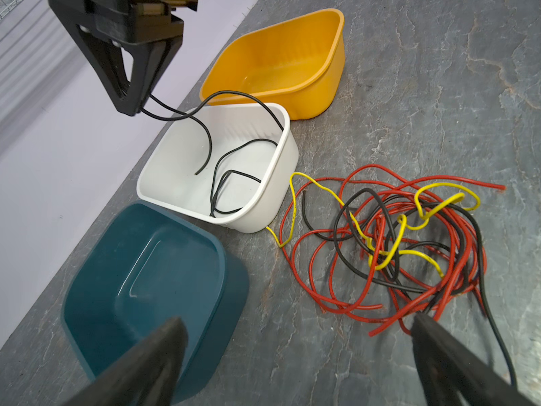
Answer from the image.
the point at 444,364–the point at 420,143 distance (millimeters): 240
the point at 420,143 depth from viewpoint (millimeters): 246
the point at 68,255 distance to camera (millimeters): 545
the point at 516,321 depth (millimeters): 152
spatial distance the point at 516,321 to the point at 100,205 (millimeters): 703
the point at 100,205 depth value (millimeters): 564
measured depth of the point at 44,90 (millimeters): 464
